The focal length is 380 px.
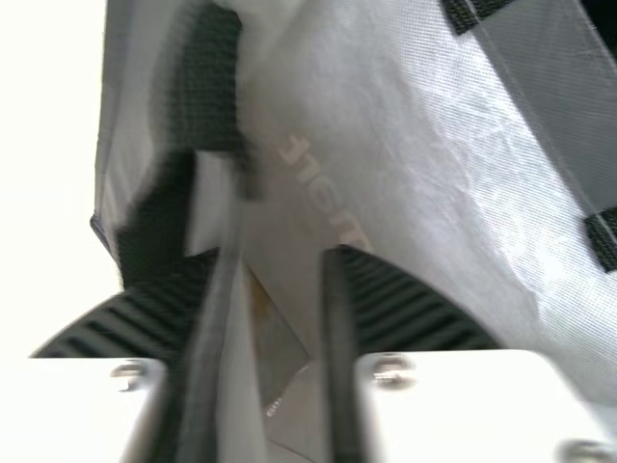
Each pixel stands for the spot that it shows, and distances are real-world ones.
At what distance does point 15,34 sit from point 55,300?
30.2cm

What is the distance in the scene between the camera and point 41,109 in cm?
41.0

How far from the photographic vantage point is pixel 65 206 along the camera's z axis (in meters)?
0.40

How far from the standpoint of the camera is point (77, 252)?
15.30 inches

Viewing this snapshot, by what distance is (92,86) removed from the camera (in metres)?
0.44

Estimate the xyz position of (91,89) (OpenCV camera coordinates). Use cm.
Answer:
(-25.6, -16.6, 44.0)

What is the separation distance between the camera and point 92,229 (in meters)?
0.40

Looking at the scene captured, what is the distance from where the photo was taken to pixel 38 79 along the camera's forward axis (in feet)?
1.36

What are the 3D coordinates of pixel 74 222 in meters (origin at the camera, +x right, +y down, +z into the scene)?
(-0.247, -0.009, 0.395)

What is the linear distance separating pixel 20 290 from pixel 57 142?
162 millimetres

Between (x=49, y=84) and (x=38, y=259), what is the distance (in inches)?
7.88

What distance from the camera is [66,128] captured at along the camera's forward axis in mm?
415

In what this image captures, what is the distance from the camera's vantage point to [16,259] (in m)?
0.36

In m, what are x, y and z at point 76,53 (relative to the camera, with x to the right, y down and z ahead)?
(-0.275, -0.210, 0.443)

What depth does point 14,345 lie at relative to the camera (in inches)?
13.59
